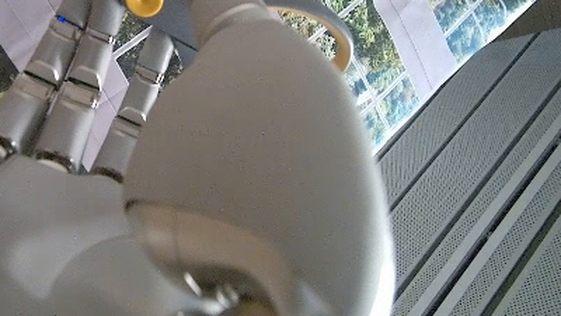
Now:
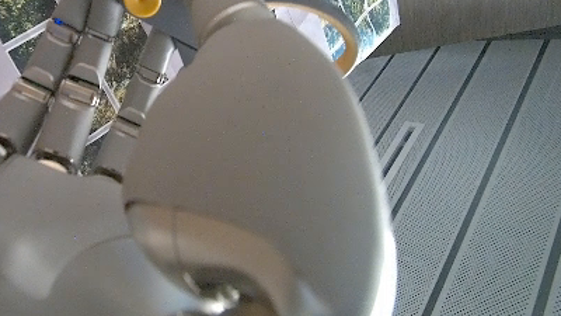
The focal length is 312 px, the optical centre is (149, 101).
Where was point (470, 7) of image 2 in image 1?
out of view
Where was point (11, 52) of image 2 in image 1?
[118, 59]
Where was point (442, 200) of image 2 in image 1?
out of view
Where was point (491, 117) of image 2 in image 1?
out of view
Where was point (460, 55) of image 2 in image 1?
out of view
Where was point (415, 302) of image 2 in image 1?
out of view
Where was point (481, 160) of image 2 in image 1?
out of view
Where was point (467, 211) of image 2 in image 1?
out of view
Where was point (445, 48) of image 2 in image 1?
out of view
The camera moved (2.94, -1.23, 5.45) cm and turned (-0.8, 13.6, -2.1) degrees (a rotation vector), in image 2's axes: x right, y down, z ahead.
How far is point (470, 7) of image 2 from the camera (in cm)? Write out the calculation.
In image 1: out of view, so can't triangulate
Estimated depth: about 165.0 cm
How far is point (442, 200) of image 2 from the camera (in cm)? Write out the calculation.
In image 1: out of view, so can't triangulate
Estimated depth: about 124.8 cm
